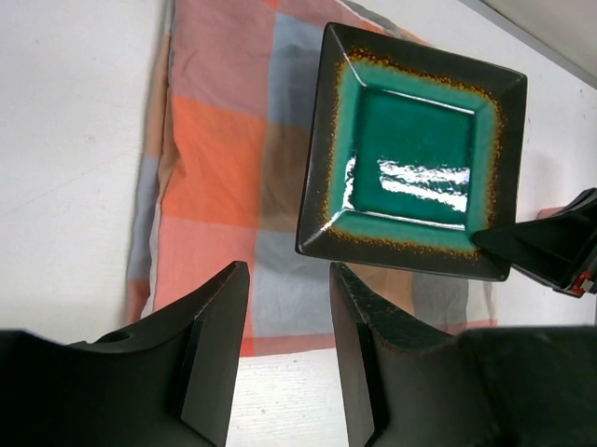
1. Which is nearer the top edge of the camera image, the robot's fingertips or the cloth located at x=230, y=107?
the cloth located at x=230, y=107
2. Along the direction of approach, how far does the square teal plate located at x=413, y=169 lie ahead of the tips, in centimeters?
17.1cm
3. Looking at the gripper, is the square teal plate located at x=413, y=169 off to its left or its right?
right
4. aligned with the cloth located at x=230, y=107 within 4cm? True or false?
false
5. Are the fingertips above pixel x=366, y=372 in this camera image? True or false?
true
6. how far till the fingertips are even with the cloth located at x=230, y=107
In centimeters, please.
20.8cm
